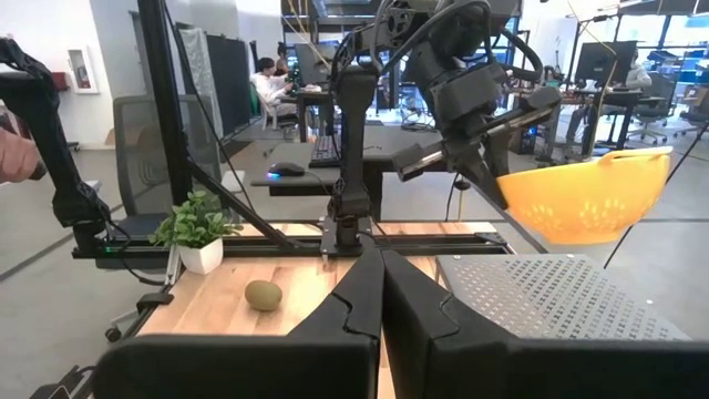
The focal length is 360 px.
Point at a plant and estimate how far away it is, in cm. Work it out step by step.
Location: (195, 225)
Edges: (171, 208), (205, 244)
Size in pixels = √((205 − 171)² + (244 − 208)²) = 50 px
True size ≈ 9.9 cm
Depth = focal length × true size / size in pixels = 360 × 9.9 / 50 = 71.3 cm
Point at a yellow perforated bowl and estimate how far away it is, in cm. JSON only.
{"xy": [579, 201], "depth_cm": 30.6}
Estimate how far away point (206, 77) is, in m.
5.699
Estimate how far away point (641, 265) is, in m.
2.481
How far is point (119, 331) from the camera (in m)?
1.778
